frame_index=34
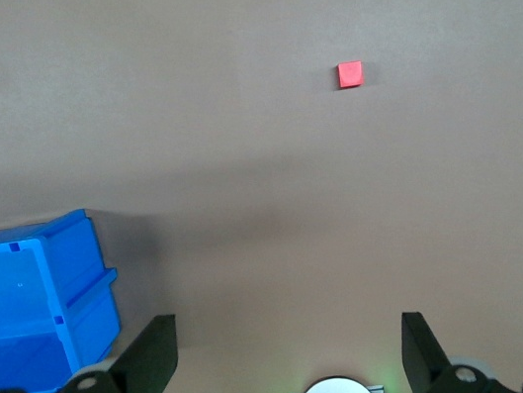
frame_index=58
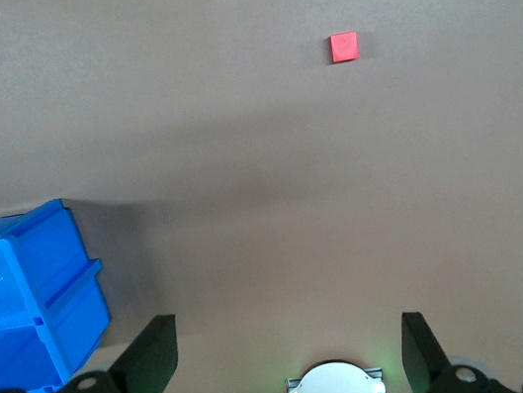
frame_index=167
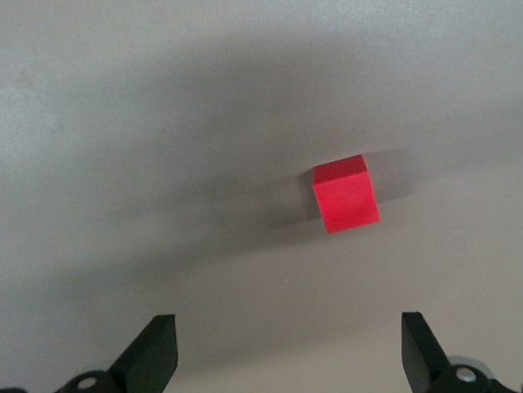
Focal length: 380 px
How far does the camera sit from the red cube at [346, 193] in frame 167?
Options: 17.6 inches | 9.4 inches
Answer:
9.4 inches
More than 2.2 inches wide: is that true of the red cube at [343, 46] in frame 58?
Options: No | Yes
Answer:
No
